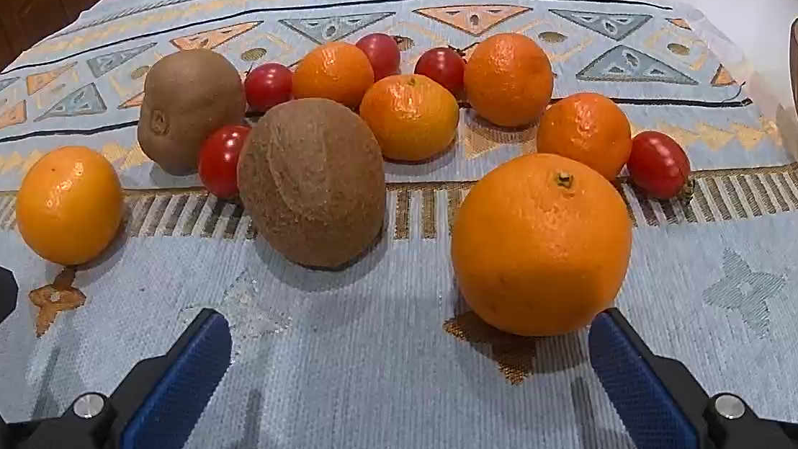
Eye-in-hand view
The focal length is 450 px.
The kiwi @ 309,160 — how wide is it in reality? The kiwi @ 309,160 is approximately 5.2 cm in width.
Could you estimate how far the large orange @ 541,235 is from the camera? The distance from the camera to the large orange @ 541,235 is 11.3 cm.
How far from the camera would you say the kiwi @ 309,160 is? The kiwi @ 309,160 is at a depth of 14.3 cm.
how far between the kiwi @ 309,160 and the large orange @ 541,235 Measured in 3D, the distance from the kiwi @ 309,160 to the large orange @ 541,235 is 7.7 cm.
